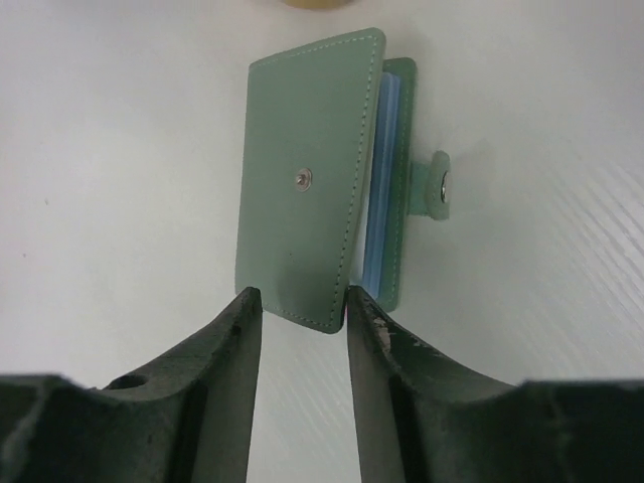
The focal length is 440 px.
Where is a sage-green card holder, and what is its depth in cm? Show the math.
Pixel: (312, 83)
Endpoints: (334, 331), (354, 32)
Size in the image = √((354 - 334)² + (331 - 32)²) = 300 px
Physical size ≈ 9.9 cm
Depth = focal length × physical size / size in the image = 440 × 9.9 / 300 = 14.5 cm
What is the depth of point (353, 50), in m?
0.142
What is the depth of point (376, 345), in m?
0.093
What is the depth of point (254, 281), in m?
0.177
